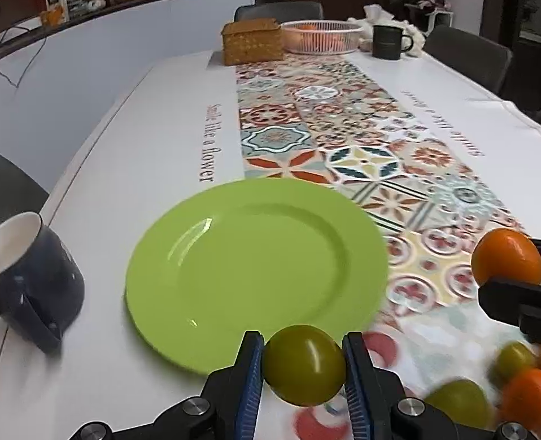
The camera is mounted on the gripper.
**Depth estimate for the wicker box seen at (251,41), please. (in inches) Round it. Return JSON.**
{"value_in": 33}

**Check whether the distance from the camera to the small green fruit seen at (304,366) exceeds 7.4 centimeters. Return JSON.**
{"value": true}

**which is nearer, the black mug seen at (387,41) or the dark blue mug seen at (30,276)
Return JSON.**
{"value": "dark blue mug"}

